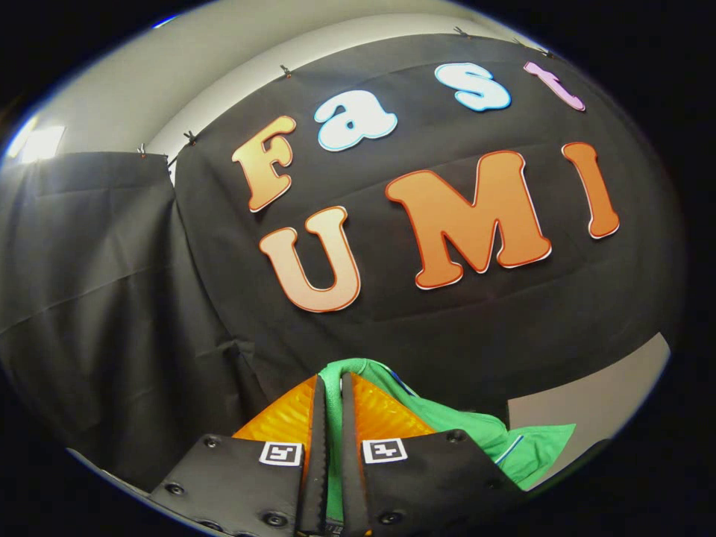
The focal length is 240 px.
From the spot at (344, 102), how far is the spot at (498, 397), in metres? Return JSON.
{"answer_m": 1.197}
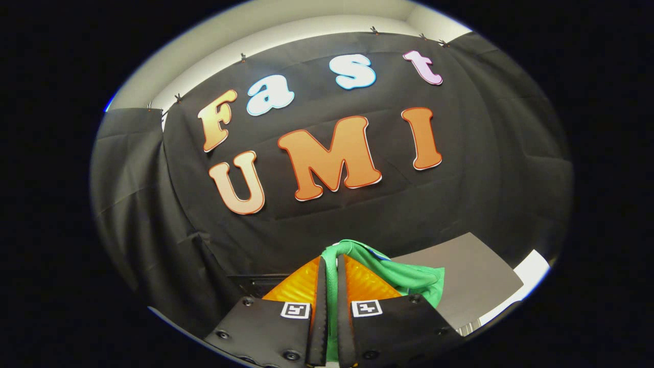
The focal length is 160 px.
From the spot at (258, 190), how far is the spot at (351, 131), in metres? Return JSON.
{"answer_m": 0.509}
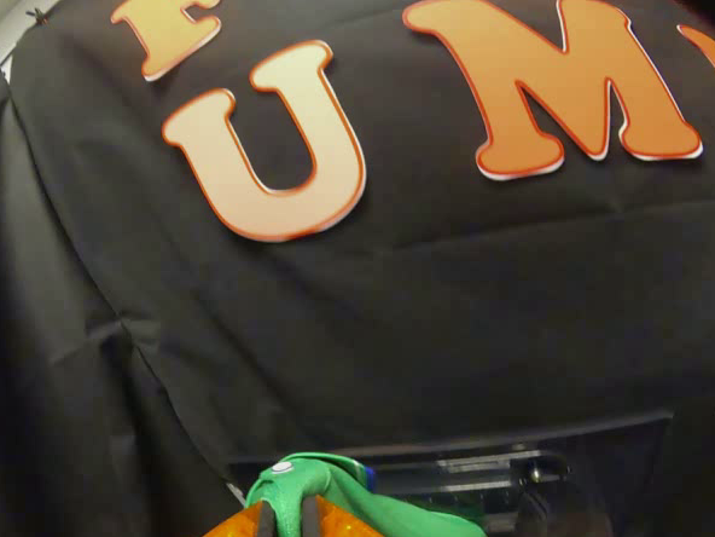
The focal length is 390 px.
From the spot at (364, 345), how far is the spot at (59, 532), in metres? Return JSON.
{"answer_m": 0.703}
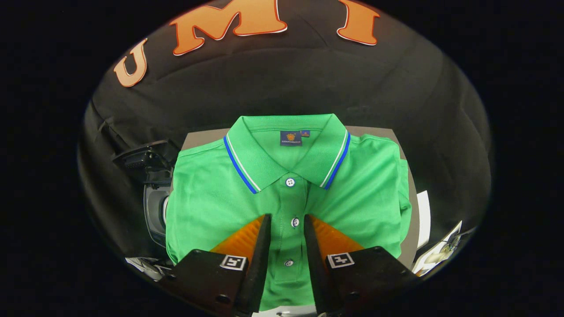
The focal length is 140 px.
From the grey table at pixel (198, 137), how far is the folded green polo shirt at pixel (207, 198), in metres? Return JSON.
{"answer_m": 0.125}
